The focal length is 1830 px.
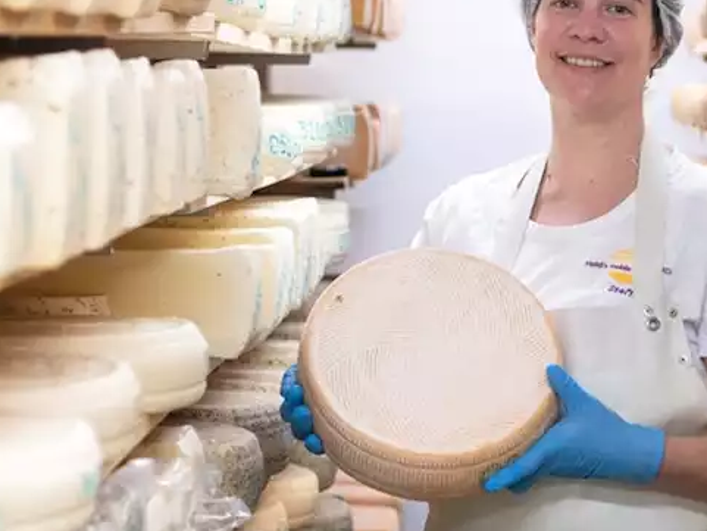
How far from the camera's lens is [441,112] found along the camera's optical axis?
6.94 m

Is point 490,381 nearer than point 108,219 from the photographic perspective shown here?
No

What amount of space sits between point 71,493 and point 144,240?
49.9 inches

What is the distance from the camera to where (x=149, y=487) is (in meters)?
2.17

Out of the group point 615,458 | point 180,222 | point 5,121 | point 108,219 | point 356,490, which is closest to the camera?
point 5,121

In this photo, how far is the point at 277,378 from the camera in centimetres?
338

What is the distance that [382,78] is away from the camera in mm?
6996

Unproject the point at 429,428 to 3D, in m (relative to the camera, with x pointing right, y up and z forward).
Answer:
(0.10, -0.22, 2.48)

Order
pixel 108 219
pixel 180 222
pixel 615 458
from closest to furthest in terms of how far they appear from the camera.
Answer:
1. pixel 108 219
2. pixel 615 458
3. pixel 180 222

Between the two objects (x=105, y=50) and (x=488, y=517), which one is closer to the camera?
(x=105, y=50)

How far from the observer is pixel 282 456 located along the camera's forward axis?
3293 millimetres

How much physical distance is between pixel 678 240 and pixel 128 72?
0.90m

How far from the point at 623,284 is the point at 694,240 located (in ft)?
0.40

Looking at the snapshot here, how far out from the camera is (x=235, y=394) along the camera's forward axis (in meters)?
3.18

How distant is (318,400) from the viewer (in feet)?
8.31

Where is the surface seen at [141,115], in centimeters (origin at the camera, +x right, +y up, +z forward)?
(-25, 18, 220)

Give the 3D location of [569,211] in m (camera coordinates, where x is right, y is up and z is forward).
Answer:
(0.33, 0.08, 2.79)

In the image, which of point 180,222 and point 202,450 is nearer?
point 202,450

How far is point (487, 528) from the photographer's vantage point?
263cm

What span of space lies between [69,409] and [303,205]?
2.05 m

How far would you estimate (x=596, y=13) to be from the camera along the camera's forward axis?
8.82 ft

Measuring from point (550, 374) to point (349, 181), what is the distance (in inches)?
126

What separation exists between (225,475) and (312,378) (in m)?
0.29
